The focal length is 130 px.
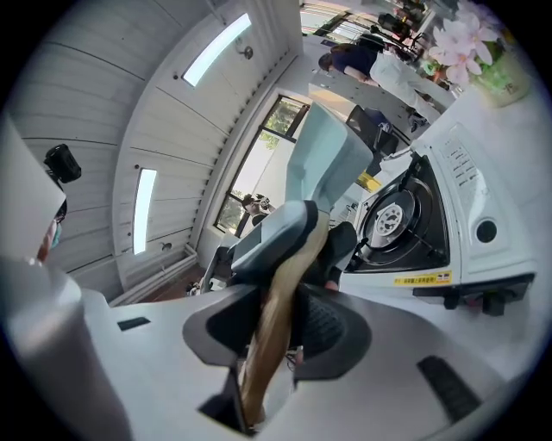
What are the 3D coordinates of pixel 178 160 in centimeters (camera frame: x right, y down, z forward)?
(-159.4, -95.7, 165.6)

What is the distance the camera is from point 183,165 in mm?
1808

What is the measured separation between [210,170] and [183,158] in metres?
0.804

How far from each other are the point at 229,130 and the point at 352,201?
2806 millimetres

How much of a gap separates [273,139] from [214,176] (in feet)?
5.133

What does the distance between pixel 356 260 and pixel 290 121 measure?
323.6 cm

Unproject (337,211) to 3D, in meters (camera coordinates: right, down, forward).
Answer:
(1.118, -0.179, 2.346)

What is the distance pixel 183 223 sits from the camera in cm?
252.8

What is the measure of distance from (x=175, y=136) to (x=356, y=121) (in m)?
2.395

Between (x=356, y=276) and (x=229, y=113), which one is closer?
(x=356, y=276)

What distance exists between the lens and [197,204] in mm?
2719

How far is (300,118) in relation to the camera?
8.001ft

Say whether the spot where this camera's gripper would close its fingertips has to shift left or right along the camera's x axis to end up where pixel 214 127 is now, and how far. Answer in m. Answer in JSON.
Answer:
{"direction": "left", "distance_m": 1.154}

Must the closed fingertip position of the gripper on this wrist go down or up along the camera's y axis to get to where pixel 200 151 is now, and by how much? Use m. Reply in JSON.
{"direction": "up", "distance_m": 1.309}

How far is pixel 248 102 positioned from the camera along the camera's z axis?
2187 millimetres

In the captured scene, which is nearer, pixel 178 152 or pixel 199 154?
pixel 178 152

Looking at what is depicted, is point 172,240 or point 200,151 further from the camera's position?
point 172,240

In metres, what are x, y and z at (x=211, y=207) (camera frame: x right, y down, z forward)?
(-1.584, -0.325, 2.876)

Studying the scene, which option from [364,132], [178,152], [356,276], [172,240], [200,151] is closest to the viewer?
[356,276]

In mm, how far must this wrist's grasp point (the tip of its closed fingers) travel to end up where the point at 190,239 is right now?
3725

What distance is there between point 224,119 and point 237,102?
0.446m

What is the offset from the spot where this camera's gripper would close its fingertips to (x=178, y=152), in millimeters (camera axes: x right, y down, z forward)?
(-1534, -1111, 1461)

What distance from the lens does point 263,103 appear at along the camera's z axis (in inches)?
88.56

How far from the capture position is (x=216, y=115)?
1.772 meters

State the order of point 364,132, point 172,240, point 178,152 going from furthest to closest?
point 172,240
point 178,152
point 364,132

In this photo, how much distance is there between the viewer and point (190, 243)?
9.909 feet

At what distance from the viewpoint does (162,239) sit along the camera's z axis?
2.092 meters
